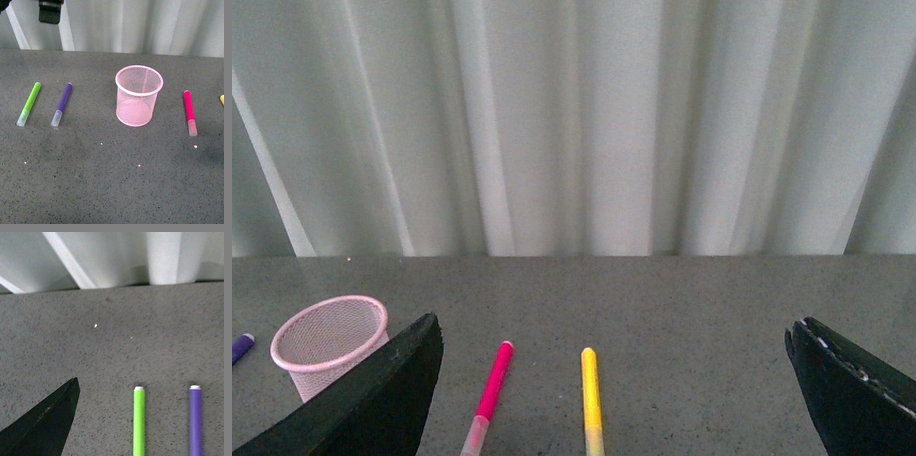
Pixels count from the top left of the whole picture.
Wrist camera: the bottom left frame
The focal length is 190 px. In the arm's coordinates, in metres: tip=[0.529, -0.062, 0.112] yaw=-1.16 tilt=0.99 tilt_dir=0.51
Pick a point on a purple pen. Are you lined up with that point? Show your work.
Purple pen: pixel (195, 419)
Going straight down, the gripper lands at: (157, 417)
Error right in the image ≈ 0.051 m
Error up in the image ≈ -0.004 m
Image right, in the arm's axes = (cos(yaw), sin(yaw)) = (cos(-1.16), sin(-1.16)) = (0.399, -0.917)
Image up, in the arm's axes = (-sin(yaw), cos(yaw)) = (0.917, 0.399)
Move = error right × image right + error up × image up = 0.051 × (0.399, -0.917) + (-0.004) × (0.917, 0.399) = (0.017, -0.048) m
New position = tip + move = (0.529, -0.062) + (0.017, -0.048) = (0.546, -0.110) m
Length of the move = √(0.017² + (-0.048)²) = 0.051 m
Lined up (within 0.02 m)? 0.051 ≥ 0.02, so no
